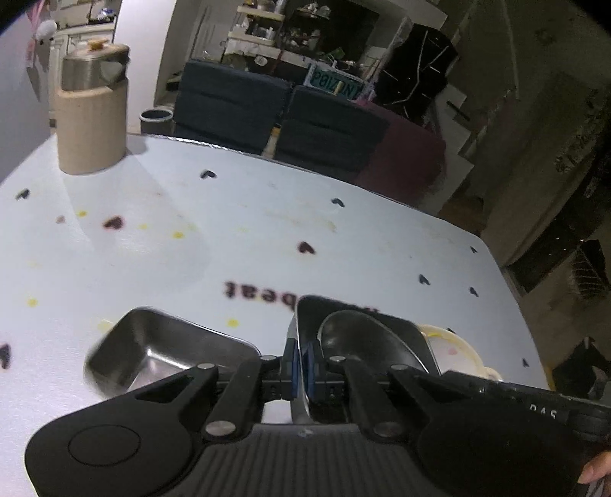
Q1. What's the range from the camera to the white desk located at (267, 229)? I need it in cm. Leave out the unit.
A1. 42.7

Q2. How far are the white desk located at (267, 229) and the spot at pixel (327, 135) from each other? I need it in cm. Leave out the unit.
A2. 66.1

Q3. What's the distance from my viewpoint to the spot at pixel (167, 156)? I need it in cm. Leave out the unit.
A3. 45.9

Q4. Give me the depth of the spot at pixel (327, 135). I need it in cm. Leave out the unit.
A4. 91.1

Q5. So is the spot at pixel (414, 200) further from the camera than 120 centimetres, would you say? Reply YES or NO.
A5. YES

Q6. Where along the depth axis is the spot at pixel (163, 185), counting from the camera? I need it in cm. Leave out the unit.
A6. 40.7

